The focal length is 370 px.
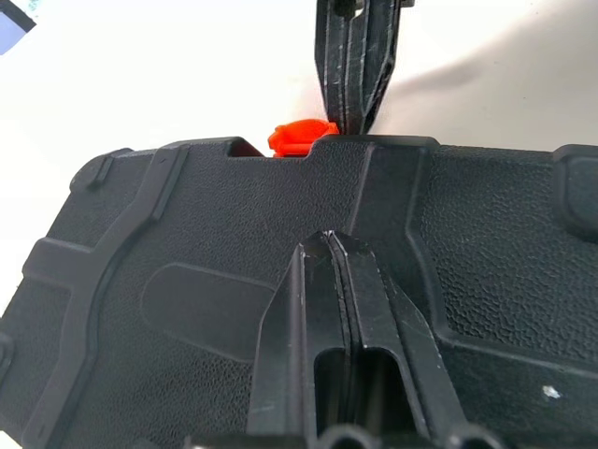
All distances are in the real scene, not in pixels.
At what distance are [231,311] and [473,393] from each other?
0.068 metres

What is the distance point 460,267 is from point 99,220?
0.473 feet

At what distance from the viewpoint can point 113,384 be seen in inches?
4.65

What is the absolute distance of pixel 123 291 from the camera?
0.135 metres

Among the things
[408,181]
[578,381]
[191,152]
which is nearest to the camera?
[578,381]

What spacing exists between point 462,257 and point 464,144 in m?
0.074

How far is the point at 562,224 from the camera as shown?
0.092 metres

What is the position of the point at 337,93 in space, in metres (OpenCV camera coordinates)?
(0.014, -0.050, 0.138)

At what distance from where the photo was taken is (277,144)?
0.141 meters

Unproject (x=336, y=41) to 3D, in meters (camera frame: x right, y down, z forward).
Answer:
(0.014, -0.067, 0.134)

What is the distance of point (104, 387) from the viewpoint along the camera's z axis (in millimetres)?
119

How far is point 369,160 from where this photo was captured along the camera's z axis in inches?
4.63

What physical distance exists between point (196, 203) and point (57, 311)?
0.071m

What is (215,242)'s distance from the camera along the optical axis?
0.416 feet

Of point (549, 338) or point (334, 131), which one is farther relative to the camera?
point (334, 131)

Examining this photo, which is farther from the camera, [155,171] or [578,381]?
[155,171]

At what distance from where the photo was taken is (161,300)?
0.125m

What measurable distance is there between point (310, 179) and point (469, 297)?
2.35 inches

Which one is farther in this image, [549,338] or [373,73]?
[373,73]

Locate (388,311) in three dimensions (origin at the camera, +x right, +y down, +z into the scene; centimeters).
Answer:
(1.6, 1.5, 6.7)

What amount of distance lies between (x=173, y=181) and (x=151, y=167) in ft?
0.053

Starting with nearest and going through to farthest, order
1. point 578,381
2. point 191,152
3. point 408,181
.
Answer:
point 578,381, point 408,181, point 191,152

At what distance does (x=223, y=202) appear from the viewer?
0.440ft
